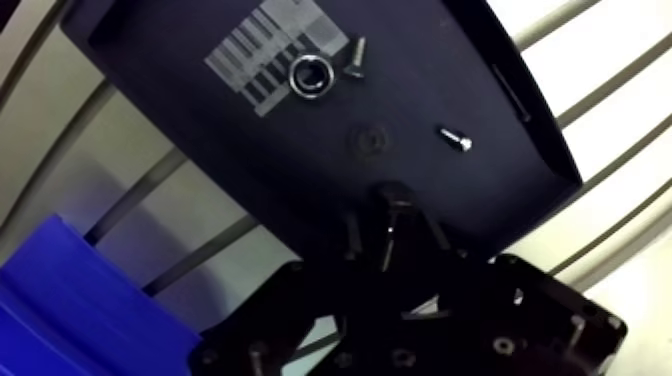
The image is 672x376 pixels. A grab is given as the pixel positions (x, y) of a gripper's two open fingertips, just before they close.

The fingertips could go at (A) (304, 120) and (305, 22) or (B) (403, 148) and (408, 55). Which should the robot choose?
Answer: A

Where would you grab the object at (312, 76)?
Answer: [[305, 132], [319, 10]]

